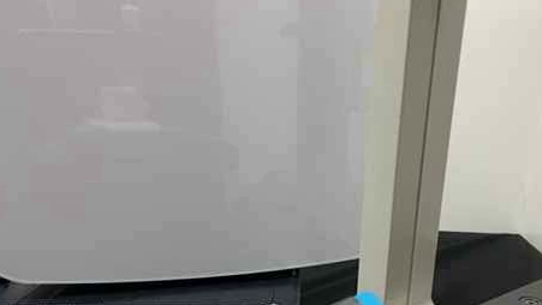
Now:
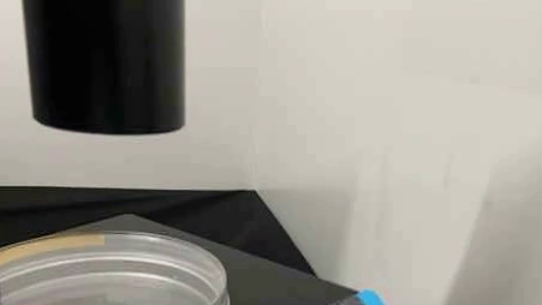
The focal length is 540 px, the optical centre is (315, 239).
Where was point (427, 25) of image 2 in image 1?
out of view
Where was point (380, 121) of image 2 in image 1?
out of view
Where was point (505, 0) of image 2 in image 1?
out of view
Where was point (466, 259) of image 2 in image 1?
out of view
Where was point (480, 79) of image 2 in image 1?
out of view
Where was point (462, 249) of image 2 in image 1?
out of view
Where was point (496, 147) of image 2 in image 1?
out of view
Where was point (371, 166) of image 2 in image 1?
out of view
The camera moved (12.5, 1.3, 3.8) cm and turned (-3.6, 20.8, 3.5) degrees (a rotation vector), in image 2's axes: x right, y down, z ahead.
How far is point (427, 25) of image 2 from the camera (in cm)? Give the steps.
In image 1: out of view, so can't triangulate
Depth ~ 45.1 cm
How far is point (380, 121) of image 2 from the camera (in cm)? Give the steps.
In image 1: out of view, so can't triangulate
Depth ~ 53.7 cm
